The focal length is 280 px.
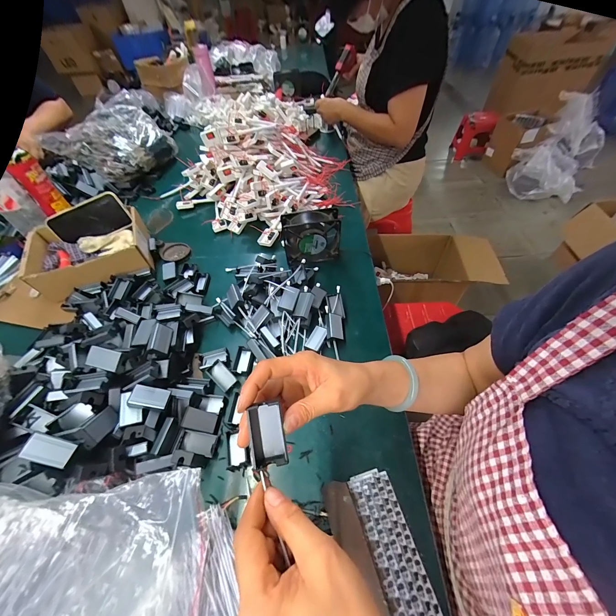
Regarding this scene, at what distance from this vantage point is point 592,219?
1.218m

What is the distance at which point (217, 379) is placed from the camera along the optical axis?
0.487m

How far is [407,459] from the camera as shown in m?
0.401

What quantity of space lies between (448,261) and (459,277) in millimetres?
134

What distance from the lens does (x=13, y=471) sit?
1.130 ft

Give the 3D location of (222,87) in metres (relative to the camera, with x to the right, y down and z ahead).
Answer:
(-0.376, -0.965, 1.212)

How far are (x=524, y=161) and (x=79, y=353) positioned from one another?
2386mm

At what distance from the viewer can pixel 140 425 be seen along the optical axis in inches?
15.29

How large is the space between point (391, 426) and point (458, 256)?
3.721 ft

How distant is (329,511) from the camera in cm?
32.8

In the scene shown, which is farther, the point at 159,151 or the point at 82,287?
the point at 159,151

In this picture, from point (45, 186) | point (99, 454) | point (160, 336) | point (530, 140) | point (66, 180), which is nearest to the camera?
point (99, 454)

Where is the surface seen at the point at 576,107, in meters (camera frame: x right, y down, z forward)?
(1.533, -1.145, 1.577)

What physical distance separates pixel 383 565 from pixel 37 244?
2.741 ft

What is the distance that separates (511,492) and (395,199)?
108.5cm

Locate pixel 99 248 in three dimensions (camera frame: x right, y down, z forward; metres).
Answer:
(-0.472, -0.134, 0.628)

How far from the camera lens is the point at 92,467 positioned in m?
0.357

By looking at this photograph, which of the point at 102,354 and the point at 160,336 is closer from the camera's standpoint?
the point at 102,354

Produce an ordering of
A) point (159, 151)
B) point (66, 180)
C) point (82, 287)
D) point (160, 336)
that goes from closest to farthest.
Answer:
point (160, 336) → point (82, 287) → point (66, 180) → point (159, 151)

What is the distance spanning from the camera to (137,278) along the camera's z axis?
59.2 centimetres

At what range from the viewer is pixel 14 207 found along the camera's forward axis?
0.634 metres

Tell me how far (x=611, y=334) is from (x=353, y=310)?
0.390m
